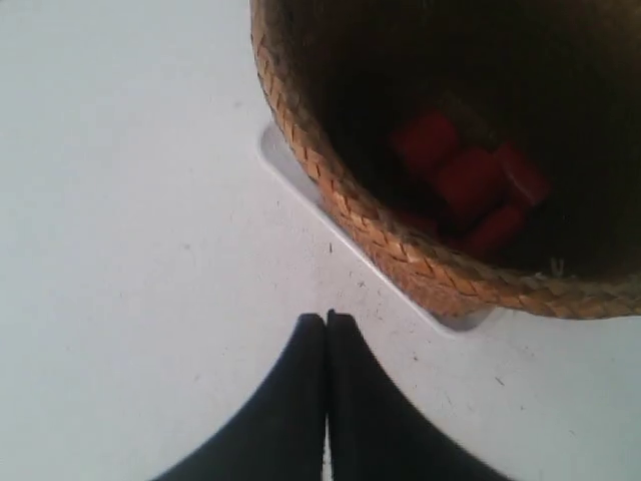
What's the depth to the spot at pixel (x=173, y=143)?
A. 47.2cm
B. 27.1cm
A
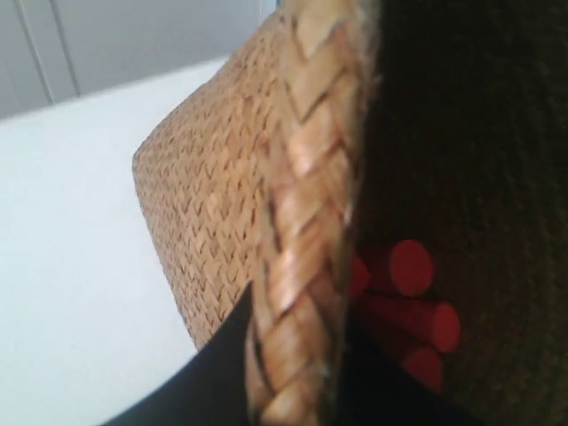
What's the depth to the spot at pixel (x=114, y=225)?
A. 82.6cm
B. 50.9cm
B
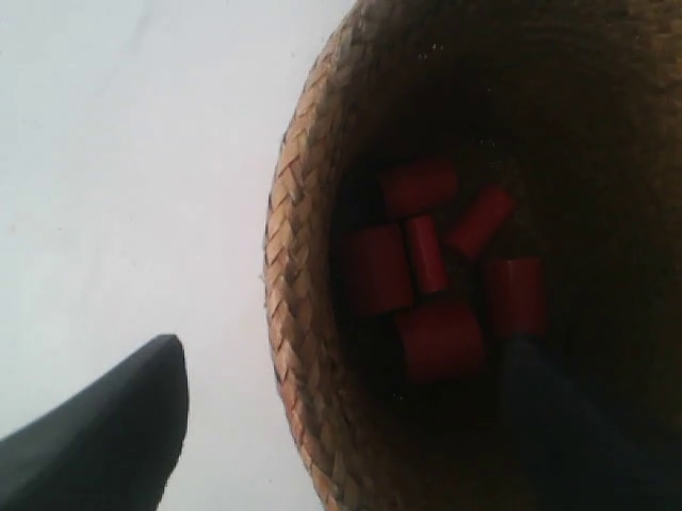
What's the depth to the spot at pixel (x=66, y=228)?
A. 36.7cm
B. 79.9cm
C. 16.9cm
A
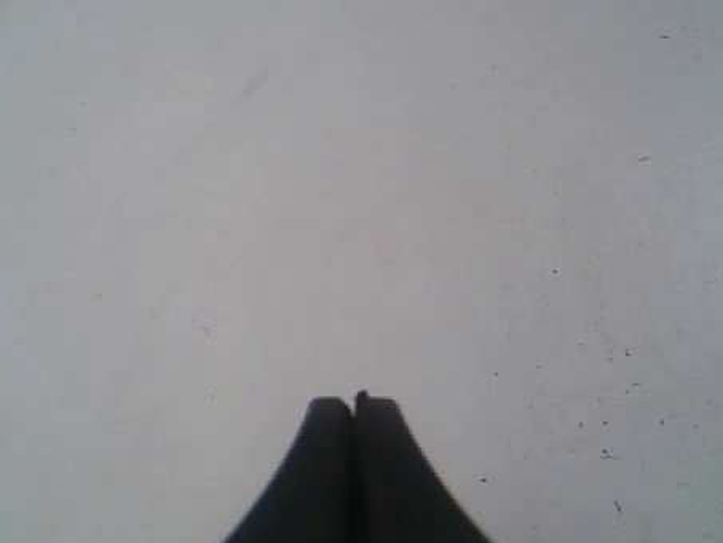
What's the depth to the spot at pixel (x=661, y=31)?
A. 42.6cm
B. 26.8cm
A
